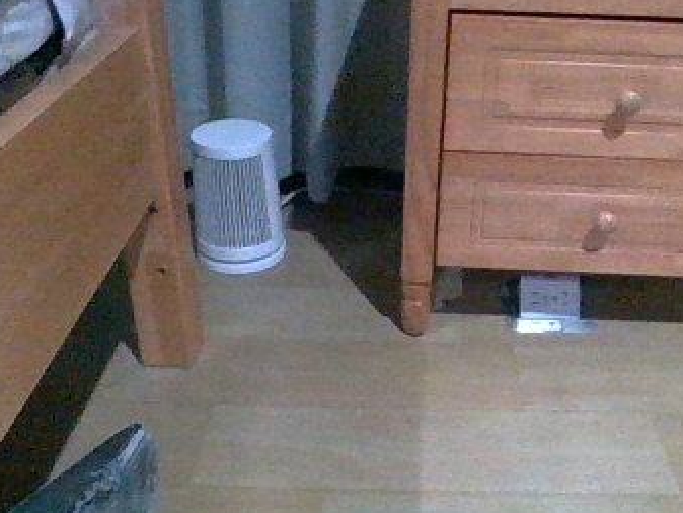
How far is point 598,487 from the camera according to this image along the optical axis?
0.781 metres

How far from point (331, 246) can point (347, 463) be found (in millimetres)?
455

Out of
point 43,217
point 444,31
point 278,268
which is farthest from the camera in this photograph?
point 278,268

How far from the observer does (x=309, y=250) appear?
3.963 feet

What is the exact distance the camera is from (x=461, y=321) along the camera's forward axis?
1041mm

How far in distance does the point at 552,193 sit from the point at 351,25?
461 millimetres

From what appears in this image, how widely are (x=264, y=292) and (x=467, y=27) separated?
1.513 feet

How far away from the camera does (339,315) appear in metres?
1.059

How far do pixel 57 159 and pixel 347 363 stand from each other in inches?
18.63

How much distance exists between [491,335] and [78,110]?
58.6 centimetres

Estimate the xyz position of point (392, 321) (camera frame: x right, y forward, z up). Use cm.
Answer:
(6.7, 104.6, -8.4)

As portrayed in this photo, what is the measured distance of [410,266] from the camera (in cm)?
97.3

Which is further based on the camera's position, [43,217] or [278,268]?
[278,268]

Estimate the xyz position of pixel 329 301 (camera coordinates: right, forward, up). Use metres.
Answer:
(-0.015, 1.089, -0.060)

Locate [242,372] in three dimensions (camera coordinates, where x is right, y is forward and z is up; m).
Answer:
(-0.116, 0.962, -0.137)

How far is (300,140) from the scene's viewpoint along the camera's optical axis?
1.315 meters

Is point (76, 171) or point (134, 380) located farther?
point (134, 380)

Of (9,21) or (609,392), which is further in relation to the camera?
(609,392)

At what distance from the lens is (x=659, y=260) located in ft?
3.055

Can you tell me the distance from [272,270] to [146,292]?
0.904 ft

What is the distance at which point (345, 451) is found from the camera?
84.1 cm

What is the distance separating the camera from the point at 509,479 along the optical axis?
797mm

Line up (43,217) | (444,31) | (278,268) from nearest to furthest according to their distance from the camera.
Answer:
(43,217) < (444,31) < (278,268)
